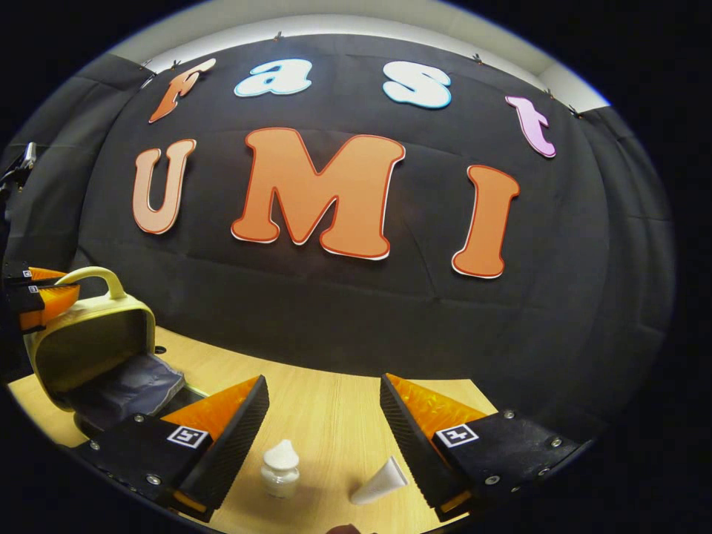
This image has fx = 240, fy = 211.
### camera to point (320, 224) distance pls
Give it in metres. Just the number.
0.475

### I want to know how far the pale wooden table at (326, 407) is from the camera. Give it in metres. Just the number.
0.448

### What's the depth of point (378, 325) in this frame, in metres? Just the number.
0.543

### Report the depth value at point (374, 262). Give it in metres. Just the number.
0.500

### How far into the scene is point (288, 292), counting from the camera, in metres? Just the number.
0.518

